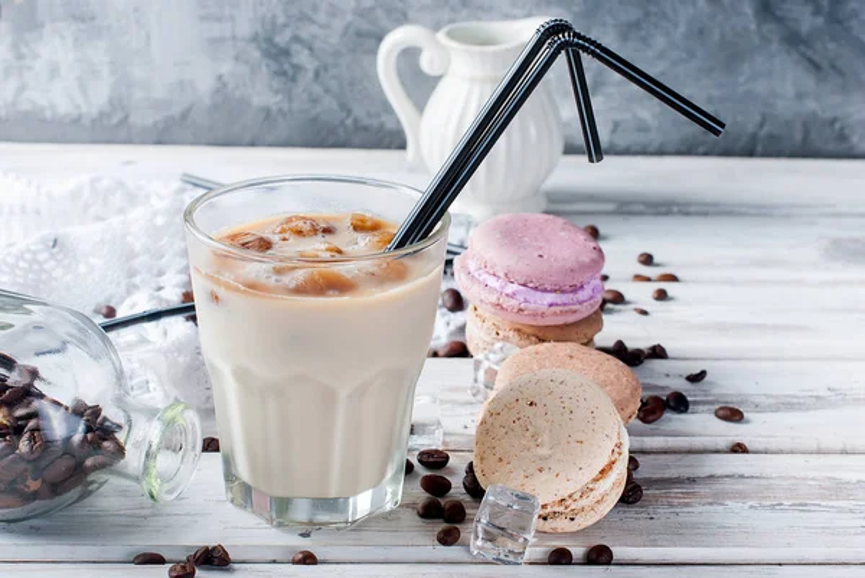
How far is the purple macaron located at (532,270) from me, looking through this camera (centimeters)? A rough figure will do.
Around 53 centimeters.
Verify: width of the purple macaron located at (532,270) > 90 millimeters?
No.
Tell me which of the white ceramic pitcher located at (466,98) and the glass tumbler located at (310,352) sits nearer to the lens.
The glass tumbler.
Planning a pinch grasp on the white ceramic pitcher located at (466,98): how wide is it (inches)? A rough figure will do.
Around 3 inches.
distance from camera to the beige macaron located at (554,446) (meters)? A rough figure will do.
Around 0.46 meters.
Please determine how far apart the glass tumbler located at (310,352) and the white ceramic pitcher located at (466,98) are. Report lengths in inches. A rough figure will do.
Around 10 inches.
